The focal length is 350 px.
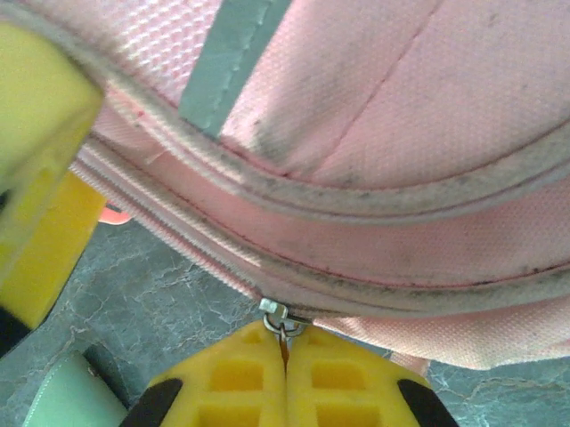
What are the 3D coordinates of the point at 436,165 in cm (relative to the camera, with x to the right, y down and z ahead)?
(2.6, -0.8, 6.1)

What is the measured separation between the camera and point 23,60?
5.7cm

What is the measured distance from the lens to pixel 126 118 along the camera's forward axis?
0.219 feet

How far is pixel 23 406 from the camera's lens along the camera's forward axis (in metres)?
0.218

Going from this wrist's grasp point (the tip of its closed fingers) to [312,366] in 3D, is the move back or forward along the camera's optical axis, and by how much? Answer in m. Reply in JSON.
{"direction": "back", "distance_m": 0.024}

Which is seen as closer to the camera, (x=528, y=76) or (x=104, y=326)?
(x=528, y=76)

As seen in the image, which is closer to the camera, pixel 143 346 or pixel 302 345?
pixel 302 345

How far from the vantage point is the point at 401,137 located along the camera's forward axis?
6.1cm

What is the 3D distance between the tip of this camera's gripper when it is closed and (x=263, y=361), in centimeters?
2.4

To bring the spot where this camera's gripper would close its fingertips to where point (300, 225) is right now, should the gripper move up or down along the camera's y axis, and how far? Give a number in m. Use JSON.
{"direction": "up", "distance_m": 0.032}

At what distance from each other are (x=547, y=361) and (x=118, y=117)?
0.152 metres

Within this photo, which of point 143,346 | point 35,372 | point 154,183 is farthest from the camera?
point 35,372

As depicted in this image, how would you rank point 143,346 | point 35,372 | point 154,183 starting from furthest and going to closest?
1. point 35,372
2. point 143,346
3. point 154,183

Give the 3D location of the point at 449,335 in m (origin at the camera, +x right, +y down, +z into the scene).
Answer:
(0.036, 0.028, 0.078)

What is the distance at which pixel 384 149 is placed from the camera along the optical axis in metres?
0.062

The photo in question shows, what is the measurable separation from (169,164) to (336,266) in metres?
0.041

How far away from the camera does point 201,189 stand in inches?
2.89

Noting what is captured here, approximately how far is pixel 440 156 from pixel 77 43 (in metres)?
0.069

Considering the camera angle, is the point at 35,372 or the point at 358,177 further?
the point at 35,372

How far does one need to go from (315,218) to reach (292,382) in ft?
0.101

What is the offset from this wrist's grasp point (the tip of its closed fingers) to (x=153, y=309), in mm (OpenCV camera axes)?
(-71, 16, 88)

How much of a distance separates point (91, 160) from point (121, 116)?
0.012 meters

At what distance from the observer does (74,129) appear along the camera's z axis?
5.8 centimetres

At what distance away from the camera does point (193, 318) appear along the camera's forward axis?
0.172m

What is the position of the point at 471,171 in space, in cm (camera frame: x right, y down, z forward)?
(3.2, -0.7, 6.0)

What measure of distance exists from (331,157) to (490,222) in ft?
0.106

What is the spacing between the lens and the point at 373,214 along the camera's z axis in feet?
0.213
